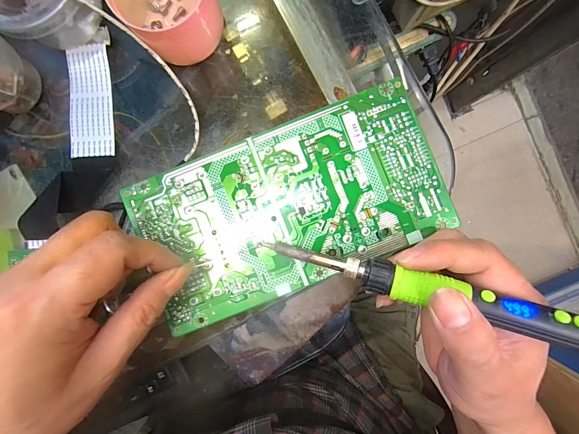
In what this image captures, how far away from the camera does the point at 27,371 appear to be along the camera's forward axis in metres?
0.123

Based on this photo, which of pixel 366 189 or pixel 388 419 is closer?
pixel 366 189

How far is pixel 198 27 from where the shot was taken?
0.191m

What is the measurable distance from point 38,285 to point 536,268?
4.752 ft

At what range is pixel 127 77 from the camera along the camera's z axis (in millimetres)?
270

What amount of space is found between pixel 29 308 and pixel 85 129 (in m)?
0.155

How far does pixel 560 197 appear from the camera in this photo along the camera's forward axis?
107.9cm

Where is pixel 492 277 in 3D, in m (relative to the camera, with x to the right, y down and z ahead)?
(0.110, 0.033, 0.158)

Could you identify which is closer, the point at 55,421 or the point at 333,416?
the point at 55,421

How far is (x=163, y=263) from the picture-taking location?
0.171m

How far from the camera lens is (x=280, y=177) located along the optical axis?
0.672 feet

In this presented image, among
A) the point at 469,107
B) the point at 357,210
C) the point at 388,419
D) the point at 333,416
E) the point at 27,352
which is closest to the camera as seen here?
the point at 27,352

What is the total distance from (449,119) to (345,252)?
107.7 centimetres

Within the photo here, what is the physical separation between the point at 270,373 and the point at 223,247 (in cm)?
23.4

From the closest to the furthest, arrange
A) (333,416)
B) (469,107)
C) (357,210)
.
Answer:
(357,210) → (333,416) → (469,107)

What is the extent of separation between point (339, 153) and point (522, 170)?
1209 millimetres

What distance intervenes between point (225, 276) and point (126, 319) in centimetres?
6.5

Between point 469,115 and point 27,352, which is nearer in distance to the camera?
point 27,352

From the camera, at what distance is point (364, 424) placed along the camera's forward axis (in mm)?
342

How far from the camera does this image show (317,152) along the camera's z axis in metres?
0.205

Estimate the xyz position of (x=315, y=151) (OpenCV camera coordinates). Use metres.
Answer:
(0.018, -0.046, 0.205)

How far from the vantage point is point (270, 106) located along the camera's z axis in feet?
0.977

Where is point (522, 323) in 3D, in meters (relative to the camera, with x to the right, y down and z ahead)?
(0.120, 0.055, 0.149)
